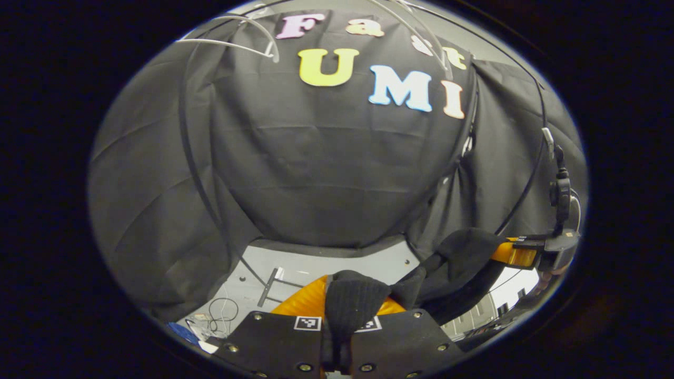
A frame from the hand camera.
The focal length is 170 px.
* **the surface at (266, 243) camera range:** 47.4 inches.
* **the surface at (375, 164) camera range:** 36.8 inches.
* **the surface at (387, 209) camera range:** 43.2 inches.
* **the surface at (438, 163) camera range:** 36.9 inches.
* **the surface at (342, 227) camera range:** 45.5 inches.
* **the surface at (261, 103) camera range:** 27.9 inches.
